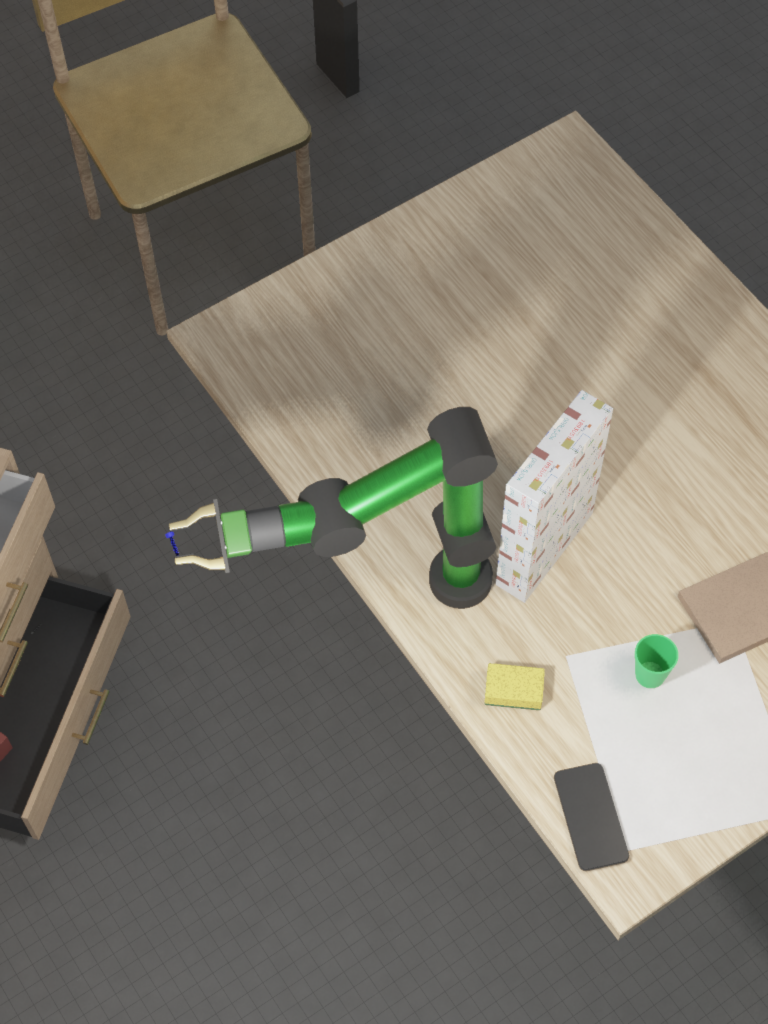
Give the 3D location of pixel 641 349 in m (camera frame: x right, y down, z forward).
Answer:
(0.439, -0.277, 2.992)

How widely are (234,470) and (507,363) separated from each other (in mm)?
1013

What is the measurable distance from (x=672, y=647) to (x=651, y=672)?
0.057m

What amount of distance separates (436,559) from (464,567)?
0.312 feet

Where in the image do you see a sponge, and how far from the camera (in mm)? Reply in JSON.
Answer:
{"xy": [514, 686], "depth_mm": 2650}

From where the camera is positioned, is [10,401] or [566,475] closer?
[566,475]

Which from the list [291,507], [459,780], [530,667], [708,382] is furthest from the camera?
[459,780]

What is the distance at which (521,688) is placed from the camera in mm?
2649

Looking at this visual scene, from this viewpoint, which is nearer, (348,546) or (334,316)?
(348,546)

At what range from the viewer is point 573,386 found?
295.6cm

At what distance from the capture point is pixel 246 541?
7.860 ft

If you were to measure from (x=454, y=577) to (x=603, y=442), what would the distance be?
1.020ft

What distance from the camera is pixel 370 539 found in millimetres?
2815

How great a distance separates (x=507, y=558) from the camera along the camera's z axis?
8.780 feet

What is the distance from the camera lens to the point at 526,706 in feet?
8.724

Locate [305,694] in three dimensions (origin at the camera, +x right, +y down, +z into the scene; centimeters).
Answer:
(-15.9, 37.0, 356.4)

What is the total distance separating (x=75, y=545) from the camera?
3736 millimetres

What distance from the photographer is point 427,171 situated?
13.880 ft
